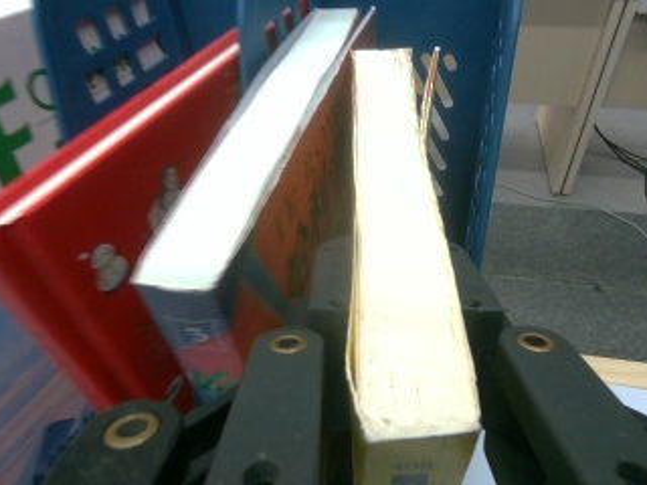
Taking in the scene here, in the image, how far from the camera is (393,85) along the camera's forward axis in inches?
5.54

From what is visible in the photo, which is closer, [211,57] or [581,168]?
[211,57]

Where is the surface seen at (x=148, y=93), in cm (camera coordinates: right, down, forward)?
(-5.0, -4.2, 12.7)

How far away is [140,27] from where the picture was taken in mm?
213

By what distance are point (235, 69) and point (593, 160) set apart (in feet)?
5.904

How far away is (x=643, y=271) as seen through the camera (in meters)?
1.197

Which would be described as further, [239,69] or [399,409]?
[239,69]

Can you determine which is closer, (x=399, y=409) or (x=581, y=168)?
(x=399, y=409)

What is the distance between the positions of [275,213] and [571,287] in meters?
1.288

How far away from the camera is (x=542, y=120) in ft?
5.650

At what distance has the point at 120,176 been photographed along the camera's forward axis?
11.1 centimetres

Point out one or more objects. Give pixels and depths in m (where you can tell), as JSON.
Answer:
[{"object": "yellowed paperback", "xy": [395, 152]}, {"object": "orange cover", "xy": [253, 170], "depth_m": 0.101}]

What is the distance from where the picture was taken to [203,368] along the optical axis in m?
0.081

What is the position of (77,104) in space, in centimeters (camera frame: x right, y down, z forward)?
(-10.0, -5.7, 18.4)

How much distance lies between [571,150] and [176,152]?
1.515 meters

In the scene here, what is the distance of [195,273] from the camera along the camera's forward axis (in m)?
0.079

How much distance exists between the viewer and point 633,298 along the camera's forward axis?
3.731ft

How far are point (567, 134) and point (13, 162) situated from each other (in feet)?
5.038
